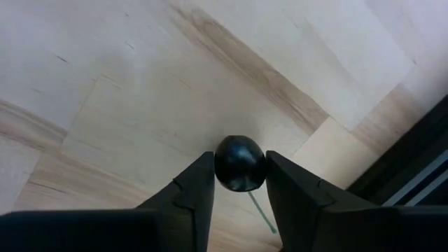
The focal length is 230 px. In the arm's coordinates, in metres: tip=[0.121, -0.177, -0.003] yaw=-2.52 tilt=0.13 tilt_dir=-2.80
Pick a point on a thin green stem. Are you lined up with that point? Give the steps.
Thin green stem: pixel (263, 211)
Spot straight below the gripper: (245, 164)
Error right in the picture: about 0.015 m
Error up in the picture: about -0.043 m
Picture right, in the arm's axes = (cos(yaw), sin(yaw)) = (cos(-2.52), sin(-2.52)) = (-0.813, -0.582)
Picture up, in the arm's axes = (-sin(yaw), cos(yaw)) = (0.582, -0.813)
Move = error right * picture right + error up * picture up = 0.015 * (-0.813, -0.582) + (-0.043) * (0.582, -0.813) = (-0.037, 0.026) m
New position = tip + move = (0.121, -0.177) + (-0.037, 0.026) = (0.084, -0.151) m
Distance to move = sqrt((-0.037)^2 + 0.026^2) = 0.045 m
Lined up (within 0.02 m)? 0.045 >= 0.02, so no
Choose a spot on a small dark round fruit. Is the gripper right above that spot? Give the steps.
Small dark round fruit: pixel (239, 162)
Spot straight below the gripper: (245, 164)
Error right in the picture: about -0.004 m
Error up in the picture: about 0.005 m
Picture right, in the arm's axes = (cos(yaw), sin(yaw)) = (cos(-2.52), sin(-2.52)) = (-0.813, -0.582)
Picture up, in the arm's axes = (-sin(yaw), cos(yaw)) = (0.582, -0.813)
Move = error right * picture right + error up * picture up = -0.004 * (-0.813, -0.582) + 0.005 * (0.582, -0.813) = (0.006, -0.002) m
New position = tip + move = (0.121, -0.177) + (0.006, -0.002) = (0.127, -0.179) m
Distance to move = sqrt(0.006^2 + (-0.002)^2) = 0.006 m
Lined up (within 0.02 m)? 0.006 < 0.02, so yes
